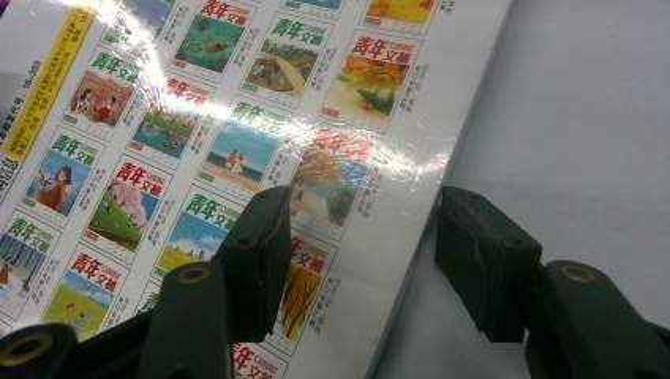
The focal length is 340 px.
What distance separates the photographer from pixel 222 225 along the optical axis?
0.11 metres

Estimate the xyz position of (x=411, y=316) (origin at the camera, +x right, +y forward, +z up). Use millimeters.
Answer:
(24, 108, -40)

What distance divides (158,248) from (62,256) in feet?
0.15

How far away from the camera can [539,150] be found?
0.11 m

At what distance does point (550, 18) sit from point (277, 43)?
9.9 cm

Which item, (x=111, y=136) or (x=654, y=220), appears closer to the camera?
(x=654, y=220)

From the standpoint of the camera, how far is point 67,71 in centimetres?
15.3

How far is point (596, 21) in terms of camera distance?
0.11 m

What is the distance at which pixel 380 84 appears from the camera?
0.12 metres

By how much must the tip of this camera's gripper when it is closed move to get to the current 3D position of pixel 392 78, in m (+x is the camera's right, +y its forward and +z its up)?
(0.011, 0.007, 0.046)

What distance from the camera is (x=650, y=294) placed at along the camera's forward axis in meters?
0.09

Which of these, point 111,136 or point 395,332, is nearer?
point 395,332

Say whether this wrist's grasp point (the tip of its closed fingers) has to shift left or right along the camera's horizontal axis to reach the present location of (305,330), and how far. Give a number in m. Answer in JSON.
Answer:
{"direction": "left", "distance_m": 0.018}

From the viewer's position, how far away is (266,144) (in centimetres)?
12.3

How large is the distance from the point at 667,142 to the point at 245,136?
5.25 inches

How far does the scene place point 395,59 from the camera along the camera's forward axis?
12.1 centimetres

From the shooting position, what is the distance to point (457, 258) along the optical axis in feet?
0.27

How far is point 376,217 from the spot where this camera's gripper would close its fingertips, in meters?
0.005

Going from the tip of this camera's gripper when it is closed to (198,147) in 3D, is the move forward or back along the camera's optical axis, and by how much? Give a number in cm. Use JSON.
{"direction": "forward", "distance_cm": 2.0}

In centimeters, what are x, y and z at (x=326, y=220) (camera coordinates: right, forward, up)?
(-0.3, 10.8, -0.9)

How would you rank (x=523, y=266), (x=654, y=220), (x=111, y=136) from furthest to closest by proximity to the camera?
(x=111, y=136)
(x=654, y=220)
(x=523, y=266)

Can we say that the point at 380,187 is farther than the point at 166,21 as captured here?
No

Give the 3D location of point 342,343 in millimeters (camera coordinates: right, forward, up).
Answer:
(2, 108, -49)

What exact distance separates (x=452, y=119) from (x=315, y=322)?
8.0cm

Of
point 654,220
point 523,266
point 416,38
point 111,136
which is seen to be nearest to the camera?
point 523,266

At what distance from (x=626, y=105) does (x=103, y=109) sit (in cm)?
19.3

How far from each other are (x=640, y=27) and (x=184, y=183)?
16.4 centimetres
